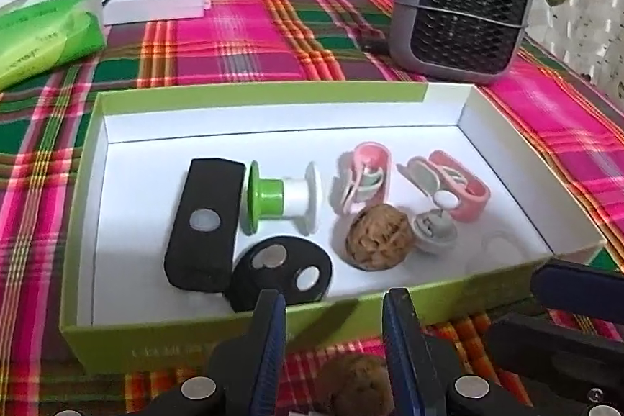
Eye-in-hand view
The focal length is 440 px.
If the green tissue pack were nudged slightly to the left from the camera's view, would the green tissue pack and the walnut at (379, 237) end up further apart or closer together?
further apart
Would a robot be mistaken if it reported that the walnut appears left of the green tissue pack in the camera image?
yes
